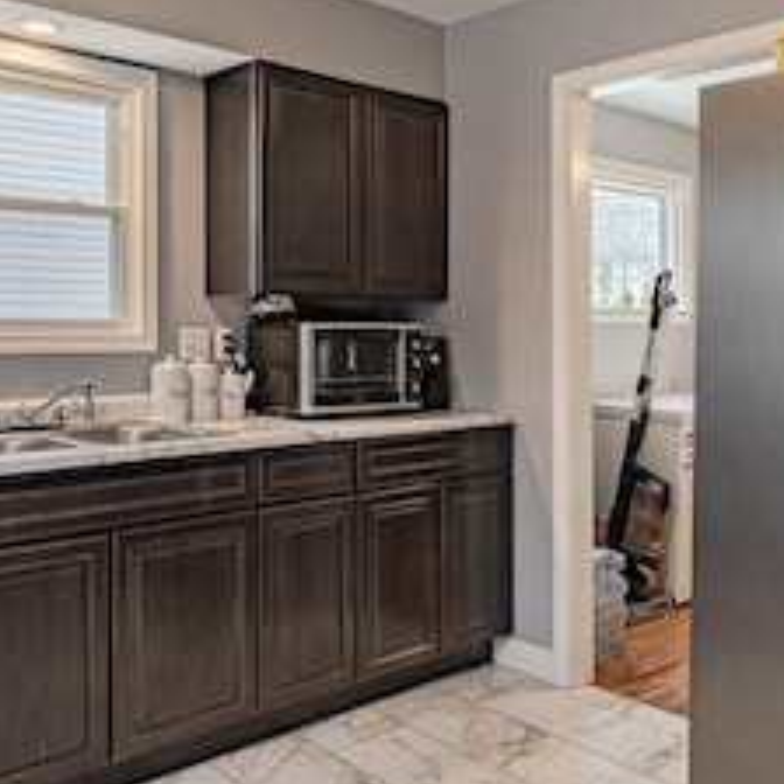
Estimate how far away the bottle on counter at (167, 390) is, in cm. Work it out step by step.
Endpoints: (171, 355), (171, 424)
True size ≈ 23.6 cm
Size in the image = 424 - 355 = 69 px
Focal length ≈ 960 px
Distance from the camera = focal length · true size / size in the image = 960 · 23.6 / 69 = 328.3 cm
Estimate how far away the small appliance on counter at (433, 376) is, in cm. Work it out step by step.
Endpoints: (431, 333), (436, 410)
True size ≈ 31.1 cm
Size in the image = √((436 - 431)² + (410 - 333)²) = 77 px
Distance from the camera = focal length · true size / size in the image = 960 · 31.1 / 77 = 387.7 cm
